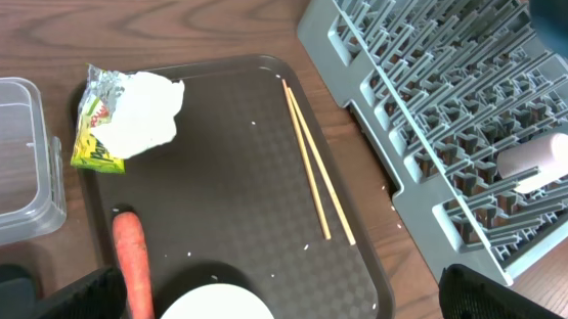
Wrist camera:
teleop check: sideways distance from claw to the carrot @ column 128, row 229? Left: 6.2 inches
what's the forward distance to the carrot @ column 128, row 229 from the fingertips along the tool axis ~7.9 inches
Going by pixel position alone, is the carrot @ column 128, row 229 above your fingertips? Yes
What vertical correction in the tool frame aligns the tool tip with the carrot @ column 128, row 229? Down: 5.3 inches
